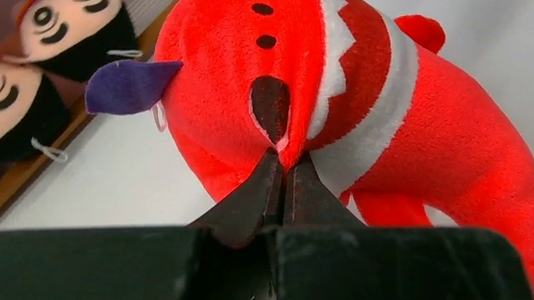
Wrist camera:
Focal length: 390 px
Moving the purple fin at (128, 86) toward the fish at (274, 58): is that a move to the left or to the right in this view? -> Right
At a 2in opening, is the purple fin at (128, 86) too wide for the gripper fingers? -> No
